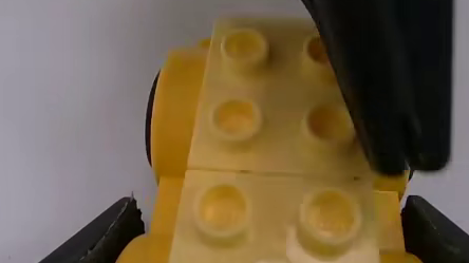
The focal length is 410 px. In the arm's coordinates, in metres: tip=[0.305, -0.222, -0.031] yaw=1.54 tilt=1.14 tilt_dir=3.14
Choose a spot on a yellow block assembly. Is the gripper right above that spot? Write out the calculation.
Yellow block assembly: pixel (274, 259)
Where the gripper would land: (263, 222)
Error right in the picture ≈ 0.003 m
Error up in the picture ≈ -0.016 m
Picture right, in the arm's axes = (cos(yaw), sin(yaw)) = (cos(1.54), sin(1.54)) = (0.031, 1.000)
Picture up, in the arm's axes = (-sin(yaw), cos(yaw)) = (-1.000, 0.031)
Move = error right × picture right + error up × picture up = 0.003 × (0.031, 1.000) + (-0.016) × (-1.000, 0.031) = (0.016, 0.003) m
Goal = tip + move = (0.305, -0.222) + (0.016, 0.003) = (0.321, -0.219) m
Length of the move = √(0.016² + 0.003²) = 0.016 m
Lined up (within 0.02 m)? 0.016 < 0.02, so yes
